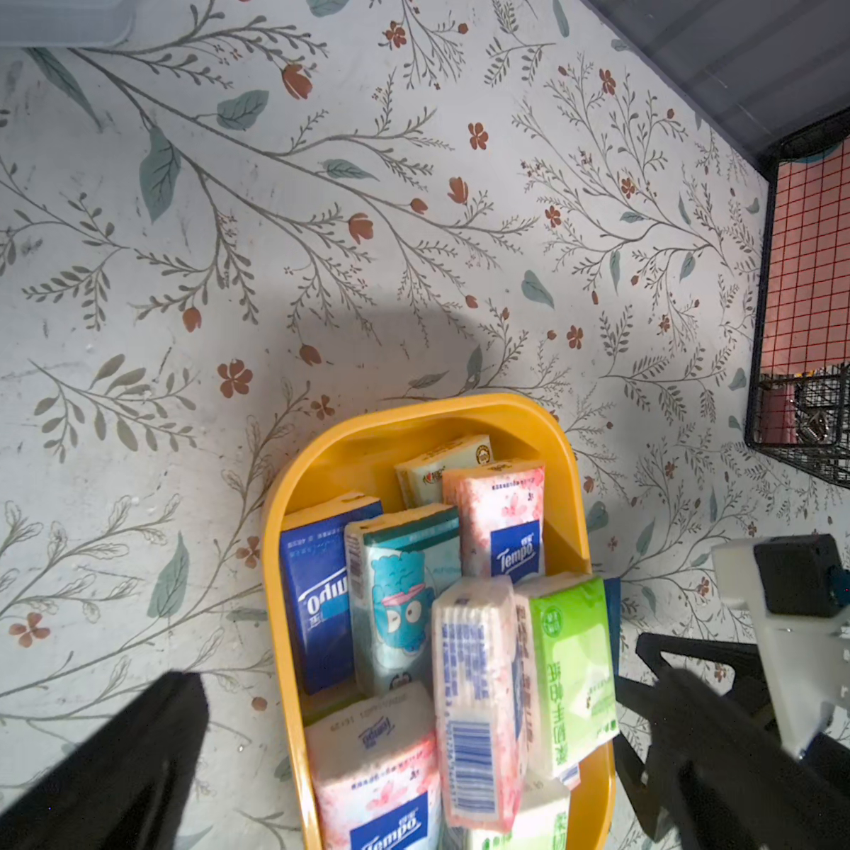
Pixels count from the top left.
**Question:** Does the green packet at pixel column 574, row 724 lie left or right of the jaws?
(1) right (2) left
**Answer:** 1

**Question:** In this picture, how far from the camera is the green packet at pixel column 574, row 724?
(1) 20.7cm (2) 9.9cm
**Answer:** 1

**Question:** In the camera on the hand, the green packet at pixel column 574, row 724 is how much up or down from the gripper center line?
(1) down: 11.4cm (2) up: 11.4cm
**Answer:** 1

